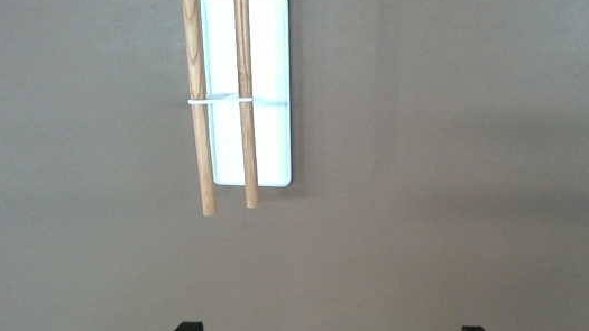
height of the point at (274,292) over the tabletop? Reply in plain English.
The point at (274,292) is 0 mm above the tabletop.
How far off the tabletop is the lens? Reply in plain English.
The camera is 557 mm above the tabletop.
